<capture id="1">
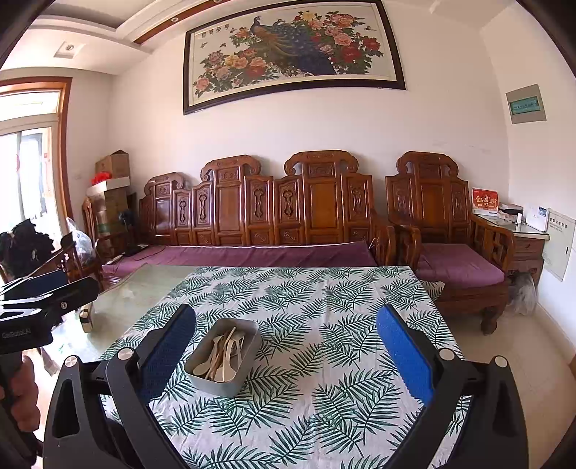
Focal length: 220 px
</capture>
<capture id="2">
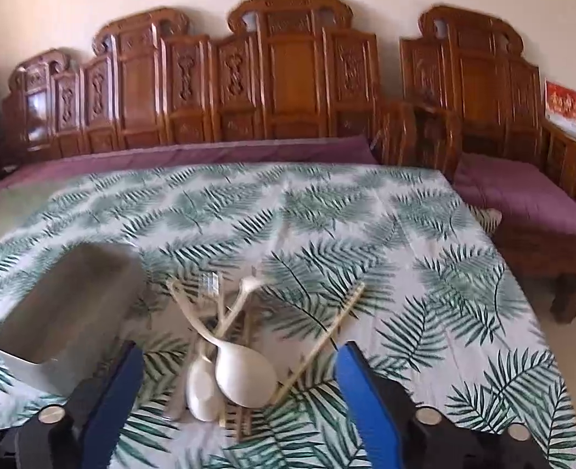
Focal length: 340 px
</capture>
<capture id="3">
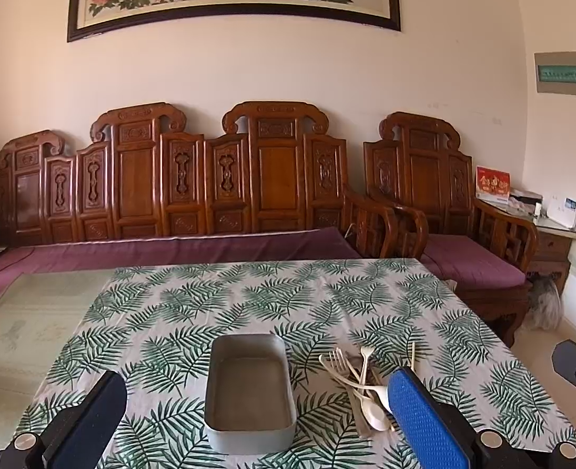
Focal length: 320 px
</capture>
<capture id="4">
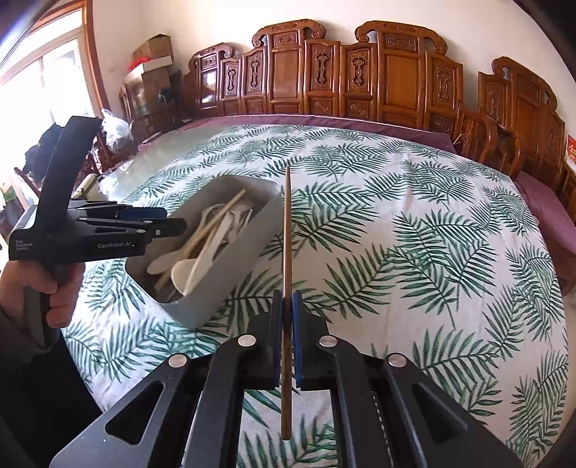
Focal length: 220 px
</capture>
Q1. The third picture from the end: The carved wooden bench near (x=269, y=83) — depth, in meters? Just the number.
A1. 1.32

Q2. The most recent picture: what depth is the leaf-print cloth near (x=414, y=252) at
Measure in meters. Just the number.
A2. 0.25

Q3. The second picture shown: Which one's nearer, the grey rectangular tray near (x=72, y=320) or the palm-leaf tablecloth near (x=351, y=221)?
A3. grey rectangular tray

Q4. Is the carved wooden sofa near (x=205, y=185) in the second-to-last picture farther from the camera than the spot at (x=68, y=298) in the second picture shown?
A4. Yes

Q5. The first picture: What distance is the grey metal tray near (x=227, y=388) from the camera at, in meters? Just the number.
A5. 0.35

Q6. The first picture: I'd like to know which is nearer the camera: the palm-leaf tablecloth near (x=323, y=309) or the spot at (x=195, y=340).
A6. spot at (x=195, y=340)

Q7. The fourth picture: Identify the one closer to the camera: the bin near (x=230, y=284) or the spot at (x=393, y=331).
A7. spot at (x=393, y=331)

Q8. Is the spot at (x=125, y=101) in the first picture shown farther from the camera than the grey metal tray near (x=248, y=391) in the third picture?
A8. Yes

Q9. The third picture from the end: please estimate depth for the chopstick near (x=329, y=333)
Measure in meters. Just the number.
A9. 0.34

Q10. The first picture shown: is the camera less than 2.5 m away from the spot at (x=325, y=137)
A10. Yes

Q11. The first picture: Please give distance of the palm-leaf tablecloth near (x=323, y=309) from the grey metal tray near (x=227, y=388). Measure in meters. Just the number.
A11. 0.39

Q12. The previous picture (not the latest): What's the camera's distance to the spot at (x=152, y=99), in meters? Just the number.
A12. 1.47

